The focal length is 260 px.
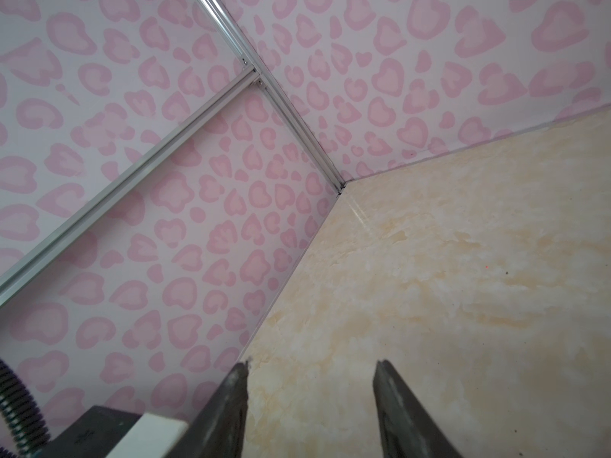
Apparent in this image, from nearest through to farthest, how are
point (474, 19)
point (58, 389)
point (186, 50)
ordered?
point (474, 19), point (58, 389), point (186, 50)

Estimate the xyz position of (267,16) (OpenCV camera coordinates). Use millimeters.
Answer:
(-87, -463, 600)

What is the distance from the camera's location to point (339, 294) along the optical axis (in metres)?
0.490

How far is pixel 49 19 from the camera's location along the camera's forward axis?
1.565 ft

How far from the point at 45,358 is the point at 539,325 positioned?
0.731 metres

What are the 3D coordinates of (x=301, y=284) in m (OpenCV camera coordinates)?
(-0.010, 0.122, 0.597)

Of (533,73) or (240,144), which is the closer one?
(533,73)

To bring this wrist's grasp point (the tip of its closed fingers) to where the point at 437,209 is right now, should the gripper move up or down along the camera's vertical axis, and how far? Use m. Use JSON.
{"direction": "up", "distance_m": 0.084}

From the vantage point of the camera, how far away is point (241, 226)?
0.674 meters

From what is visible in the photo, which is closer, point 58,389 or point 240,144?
point 58,389

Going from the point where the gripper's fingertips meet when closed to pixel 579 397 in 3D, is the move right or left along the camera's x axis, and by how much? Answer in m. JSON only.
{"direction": "right", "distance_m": 0.232}

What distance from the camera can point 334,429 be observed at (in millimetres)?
329

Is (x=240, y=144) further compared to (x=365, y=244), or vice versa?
(x=240, y=144)

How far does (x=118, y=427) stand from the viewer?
0.337 ft

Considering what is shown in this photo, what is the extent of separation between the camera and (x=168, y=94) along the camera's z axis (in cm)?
58.6

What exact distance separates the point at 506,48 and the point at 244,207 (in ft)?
1.972

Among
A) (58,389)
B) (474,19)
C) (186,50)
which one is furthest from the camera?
(186,50)

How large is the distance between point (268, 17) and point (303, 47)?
10.3 centimetres

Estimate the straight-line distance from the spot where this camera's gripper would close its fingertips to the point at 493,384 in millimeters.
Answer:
267

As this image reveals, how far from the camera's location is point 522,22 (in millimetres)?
390

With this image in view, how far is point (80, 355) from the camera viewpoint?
18.88 inches

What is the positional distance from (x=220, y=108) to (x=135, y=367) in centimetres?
56.2

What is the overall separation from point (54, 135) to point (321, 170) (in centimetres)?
62.4

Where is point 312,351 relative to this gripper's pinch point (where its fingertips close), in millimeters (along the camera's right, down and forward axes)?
(11, 147, 346)

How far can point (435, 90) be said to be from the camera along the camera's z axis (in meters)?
0.518

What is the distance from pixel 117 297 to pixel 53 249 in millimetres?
133

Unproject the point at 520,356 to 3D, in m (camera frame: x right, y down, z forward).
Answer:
(0.218, 0.121, 0.256)
